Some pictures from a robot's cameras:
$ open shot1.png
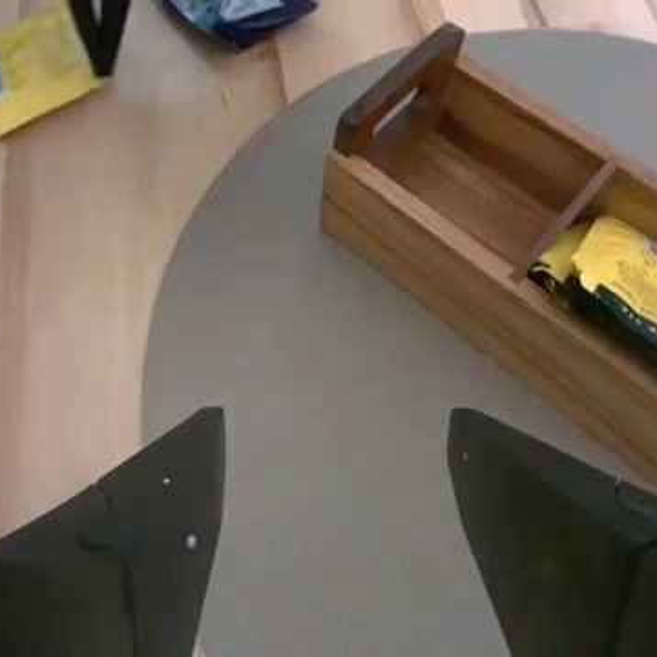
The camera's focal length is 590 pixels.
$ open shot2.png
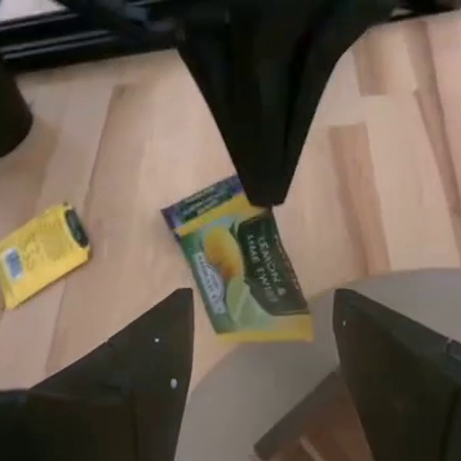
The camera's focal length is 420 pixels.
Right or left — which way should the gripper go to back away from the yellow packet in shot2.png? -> right
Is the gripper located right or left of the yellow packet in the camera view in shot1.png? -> left
